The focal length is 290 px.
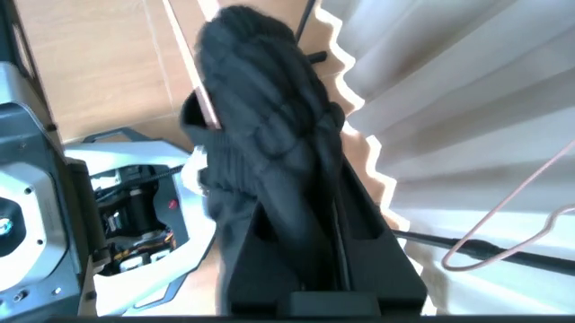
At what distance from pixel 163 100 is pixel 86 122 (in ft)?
1.030

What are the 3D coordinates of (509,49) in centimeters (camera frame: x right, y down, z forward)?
(50.7, -25.7, 64.1)

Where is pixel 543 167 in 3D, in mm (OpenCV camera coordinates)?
(568, 10, 625)

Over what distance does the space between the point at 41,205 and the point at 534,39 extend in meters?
0.896

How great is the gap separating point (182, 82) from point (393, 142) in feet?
3.165

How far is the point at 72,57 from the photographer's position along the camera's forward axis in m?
1.179

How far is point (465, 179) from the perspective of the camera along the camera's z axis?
2.952ft

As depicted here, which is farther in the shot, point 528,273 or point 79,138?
point 79,138

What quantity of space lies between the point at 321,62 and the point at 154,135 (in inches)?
33.34

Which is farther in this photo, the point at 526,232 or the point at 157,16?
the point at 157,16

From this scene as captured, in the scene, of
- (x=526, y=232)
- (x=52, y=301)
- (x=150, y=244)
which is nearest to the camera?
(x=52, y=301)

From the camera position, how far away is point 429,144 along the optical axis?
3.355 ft

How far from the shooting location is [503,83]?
2.253 feet

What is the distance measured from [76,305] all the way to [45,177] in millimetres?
157

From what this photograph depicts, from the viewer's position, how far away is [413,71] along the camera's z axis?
953 millimetres

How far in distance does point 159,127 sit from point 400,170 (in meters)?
1.067

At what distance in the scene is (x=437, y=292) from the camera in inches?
48.27

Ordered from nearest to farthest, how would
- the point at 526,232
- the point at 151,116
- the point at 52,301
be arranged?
the point at 52,301, the point at 526,232, the point at 151,116

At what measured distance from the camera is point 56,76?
3.806 ft

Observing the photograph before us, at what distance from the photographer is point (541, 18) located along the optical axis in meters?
0.559

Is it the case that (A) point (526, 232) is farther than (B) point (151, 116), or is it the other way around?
(B) point (151, 116)

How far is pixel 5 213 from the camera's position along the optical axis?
1.068 ft

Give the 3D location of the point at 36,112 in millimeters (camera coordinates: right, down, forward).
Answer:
(-306, -62, 345)
